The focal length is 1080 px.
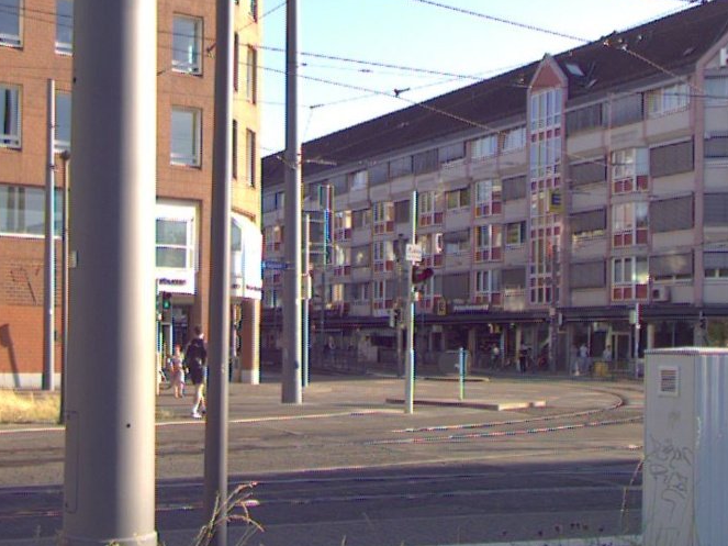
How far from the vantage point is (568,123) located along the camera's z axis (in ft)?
228

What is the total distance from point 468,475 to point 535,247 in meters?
62.5

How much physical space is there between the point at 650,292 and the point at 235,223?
30.8 meters

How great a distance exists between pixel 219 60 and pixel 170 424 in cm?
1204

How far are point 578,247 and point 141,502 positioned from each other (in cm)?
6156

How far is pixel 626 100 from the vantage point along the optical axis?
6498 cm

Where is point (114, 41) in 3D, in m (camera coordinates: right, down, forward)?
(-1.02, -0.91, 4.37)

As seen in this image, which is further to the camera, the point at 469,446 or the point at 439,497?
the point at 469,446

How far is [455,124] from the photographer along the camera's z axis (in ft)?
261

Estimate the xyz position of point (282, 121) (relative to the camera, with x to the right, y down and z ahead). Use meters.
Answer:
(-2.11, -3.66, 27.49)

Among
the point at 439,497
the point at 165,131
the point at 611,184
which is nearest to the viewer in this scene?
the point at 439,497

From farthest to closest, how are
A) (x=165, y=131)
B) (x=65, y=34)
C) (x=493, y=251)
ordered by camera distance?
(x=493, y=251), (x=165, y=131), (x=65, y=34)

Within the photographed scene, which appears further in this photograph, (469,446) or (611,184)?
(611,184)

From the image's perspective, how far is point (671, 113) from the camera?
62175 millimetres

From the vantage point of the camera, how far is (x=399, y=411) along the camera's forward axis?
20.7m

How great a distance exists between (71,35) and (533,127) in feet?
227

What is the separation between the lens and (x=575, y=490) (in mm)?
10207

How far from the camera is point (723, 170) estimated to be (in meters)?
60.5

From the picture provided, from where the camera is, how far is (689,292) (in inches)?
2374

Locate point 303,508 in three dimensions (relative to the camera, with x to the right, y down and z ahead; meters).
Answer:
(-0.51, 1.84, 8.74)

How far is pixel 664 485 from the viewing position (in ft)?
17.1

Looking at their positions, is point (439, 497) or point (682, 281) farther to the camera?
point (682, 281)

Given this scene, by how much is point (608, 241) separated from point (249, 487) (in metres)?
57.7
